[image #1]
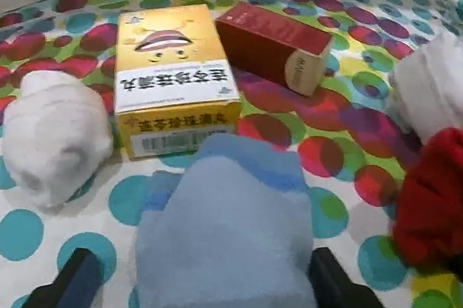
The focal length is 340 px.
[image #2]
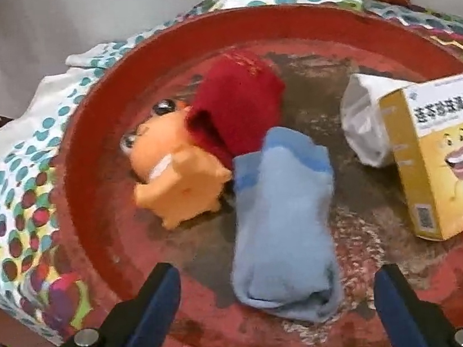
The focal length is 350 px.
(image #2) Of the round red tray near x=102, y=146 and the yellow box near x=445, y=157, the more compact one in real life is the yellow box.
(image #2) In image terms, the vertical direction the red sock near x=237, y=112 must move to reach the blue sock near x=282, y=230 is down.
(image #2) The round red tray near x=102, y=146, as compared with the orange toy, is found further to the left in the image.
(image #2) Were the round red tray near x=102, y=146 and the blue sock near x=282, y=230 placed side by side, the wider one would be the round red tray.
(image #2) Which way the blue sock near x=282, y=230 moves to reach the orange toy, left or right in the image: left.
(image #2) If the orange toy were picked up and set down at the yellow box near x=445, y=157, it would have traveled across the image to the right.
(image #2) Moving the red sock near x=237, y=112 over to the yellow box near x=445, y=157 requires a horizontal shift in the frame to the right.
